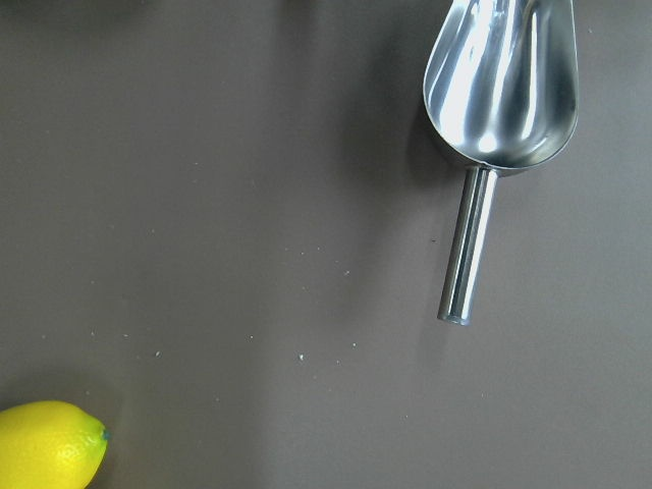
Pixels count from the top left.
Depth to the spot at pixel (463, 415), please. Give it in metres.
About 0.326 metres.

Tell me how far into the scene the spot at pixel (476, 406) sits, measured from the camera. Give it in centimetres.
About 32.6 centimetres.

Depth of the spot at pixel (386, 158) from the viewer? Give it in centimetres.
About 32.4 centimetres.

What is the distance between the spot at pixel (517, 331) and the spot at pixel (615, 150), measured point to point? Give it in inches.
About 5.7 inches.

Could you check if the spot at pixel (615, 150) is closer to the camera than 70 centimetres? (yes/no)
Yes.

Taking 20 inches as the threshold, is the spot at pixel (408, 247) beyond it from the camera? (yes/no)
No.

